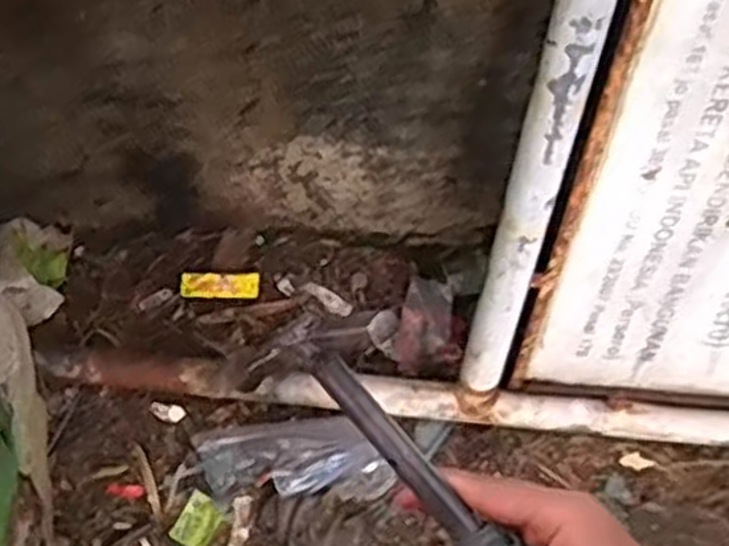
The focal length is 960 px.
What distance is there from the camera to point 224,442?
1.433m

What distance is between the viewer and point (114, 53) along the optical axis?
123.4 cm

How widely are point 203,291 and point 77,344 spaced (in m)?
0.216

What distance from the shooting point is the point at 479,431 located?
1430 mm

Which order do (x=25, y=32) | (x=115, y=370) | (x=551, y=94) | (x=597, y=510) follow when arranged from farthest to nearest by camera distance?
(x=115, y=370) > (x=25, y=32) > (x=551, y=94) > (x=597, y=510)

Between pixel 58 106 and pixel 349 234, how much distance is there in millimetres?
496

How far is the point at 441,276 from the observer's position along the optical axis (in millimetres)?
1507

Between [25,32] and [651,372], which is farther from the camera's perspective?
[651,372]

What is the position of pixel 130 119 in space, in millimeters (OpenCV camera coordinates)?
(-335, -219, 1345)

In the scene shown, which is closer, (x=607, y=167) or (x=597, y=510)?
(x=597, y=510)

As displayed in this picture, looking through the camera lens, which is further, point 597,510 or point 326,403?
point 326,403

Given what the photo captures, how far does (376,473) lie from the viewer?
56.08 inches

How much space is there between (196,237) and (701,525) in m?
0.849

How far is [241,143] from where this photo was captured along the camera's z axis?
1.376 meters

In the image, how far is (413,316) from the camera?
1.501m

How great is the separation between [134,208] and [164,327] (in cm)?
19.8

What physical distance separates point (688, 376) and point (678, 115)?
436 millimetres

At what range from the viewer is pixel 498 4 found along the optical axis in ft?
3.793

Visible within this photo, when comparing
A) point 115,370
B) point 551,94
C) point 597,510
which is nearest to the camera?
point 597,510

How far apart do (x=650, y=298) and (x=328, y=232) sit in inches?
19.34

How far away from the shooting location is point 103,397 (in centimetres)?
143.1

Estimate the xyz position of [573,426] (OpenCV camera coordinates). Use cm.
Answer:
(29.5, 22.2, 144.4)

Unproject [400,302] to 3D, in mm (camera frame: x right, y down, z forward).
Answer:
(52, 47, 1546)
